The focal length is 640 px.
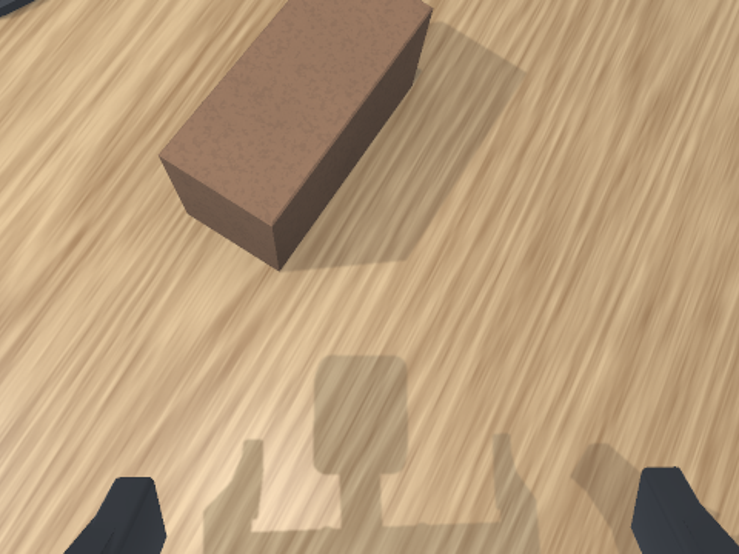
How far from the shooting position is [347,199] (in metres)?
0.296

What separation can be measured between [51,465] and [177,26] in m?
0.203

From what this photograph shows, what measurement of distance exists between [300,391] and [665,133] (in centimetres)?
22.3

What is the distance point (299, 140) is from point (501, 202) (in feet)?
0.362

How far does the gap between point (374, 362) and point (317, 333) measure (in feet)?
0.090

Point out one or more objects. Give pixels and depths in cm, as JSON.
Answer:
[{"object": "box", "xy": [294, 119], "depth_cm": 23.9}]

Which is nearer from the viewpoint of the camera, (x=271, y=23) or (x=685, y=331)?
(x=271, y=23)

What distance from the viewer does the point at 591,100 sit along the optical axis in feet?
1.057

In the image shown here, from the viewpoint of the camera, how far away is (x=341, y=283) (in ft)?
0.933

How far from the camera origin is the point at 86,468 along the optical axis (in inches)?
10.06

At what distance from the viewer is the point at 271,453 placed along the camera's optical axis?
26.3 cm

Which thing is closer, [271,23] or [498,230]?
[271,23]

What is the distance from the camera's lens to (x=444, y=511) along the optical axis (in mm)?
262

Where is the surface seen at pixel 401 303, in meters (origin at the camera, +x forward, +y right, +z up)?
(0.284, 0.014, -0.012)

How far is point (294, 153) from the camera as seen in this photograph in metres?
0.236

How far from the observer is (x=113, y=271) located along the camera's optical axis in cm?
27.7

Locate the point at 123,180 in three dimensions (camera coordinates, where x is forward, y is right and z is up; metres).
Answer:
(0.289, -0.108, 0.042)
